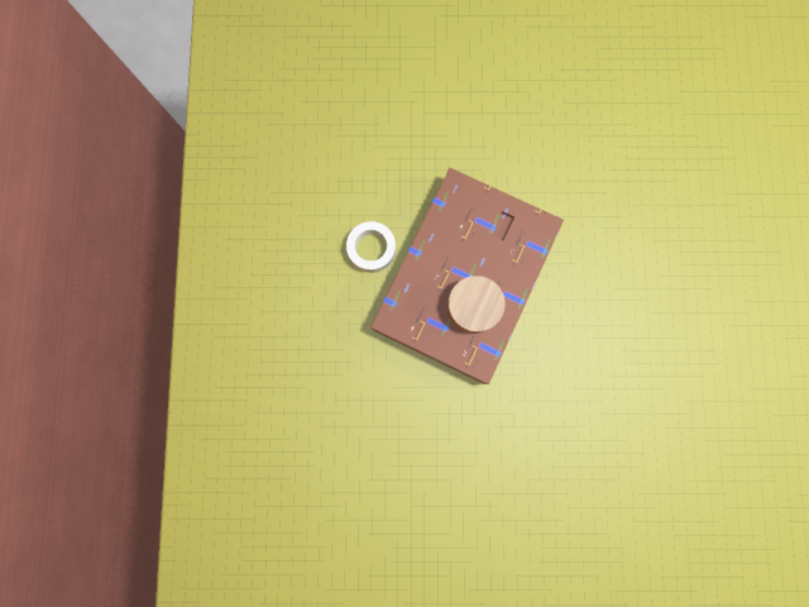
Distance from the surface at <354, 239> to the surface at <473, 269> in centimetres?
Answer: 11.9 cm
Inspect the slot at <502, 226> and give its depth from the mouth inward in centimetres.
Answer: 0.6 cm
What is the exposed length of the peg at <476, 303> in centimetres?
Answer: 2.5 cm
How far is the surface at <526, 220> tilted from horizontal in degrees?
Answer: 0°
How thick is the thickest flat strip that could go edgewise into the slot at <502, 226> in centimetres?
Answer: 1.3 cm
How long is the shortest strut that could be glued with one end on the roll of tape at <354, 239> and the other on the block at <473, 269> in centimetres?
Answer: 1.3 cm
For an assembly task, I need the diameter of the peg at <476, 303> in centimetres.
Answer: 5.0 cm
